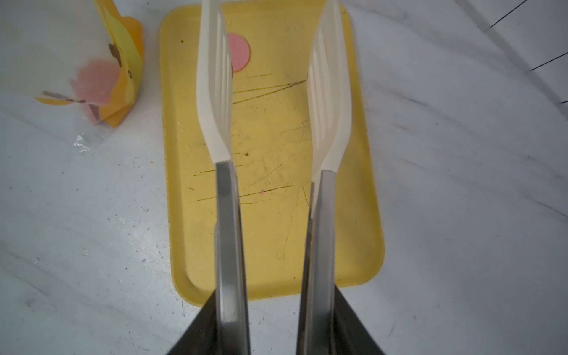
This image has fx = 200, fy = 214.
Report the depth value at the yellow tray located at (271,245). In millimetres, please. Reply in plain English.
The camera is separated from the yellow tray located at (271,245) by 216 millimetres.
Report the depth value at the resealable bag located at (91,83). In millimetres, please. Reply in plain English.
The camera is separated from the resealable bag located at (91,83) by 166 millimetres.
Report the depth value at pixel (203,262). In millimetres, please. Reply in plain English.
The camera is separated from pixel (203,262) by 213 millimetres.
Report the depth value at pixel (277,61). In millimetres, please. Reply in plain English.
The camera is separated from pixel (277,61) by 235 millimetres.
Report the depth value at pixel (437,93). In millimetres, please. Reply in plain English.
The camera is separated from pixel (437,93) by 244 millimetres.
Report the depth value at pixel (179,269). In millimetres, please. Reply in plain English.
The camera is separated from pixel (179,269) by 207 millimetres.
